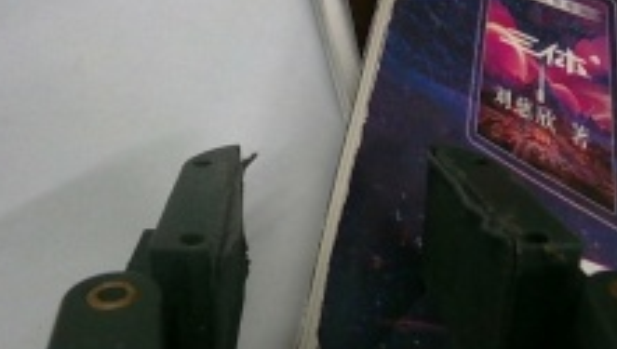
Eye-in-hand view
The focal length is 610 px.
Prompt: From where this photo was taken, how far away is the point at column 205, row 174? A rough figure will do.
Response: About 9 centimeters.

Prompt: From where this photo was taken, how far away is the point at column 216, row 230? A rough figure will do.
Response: About 7 centimeters.

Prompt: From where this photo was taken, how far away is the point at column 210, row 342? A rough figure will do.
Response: About 7 centimeters.

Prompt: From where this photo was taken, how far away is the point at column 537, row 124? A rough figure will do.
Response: About 15 centimeters.

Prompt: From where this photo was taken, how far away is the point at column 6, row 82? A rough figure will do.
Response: About 12 centimeters.

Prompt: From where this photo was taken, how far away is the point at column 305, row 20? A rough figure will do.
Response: About 16 centimeters.

